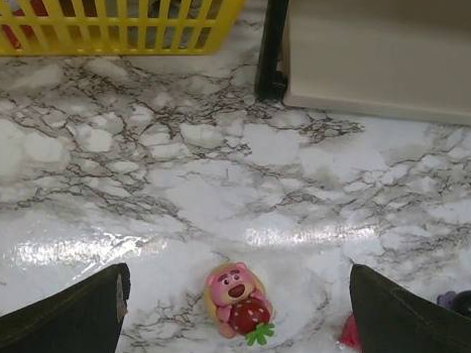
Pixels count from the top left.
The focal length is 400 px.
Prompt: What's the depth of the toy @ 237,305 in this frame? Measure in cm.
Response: 31.1 cm

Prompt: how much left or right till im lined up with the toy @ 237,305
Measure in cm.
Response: 0.7 cm to the left

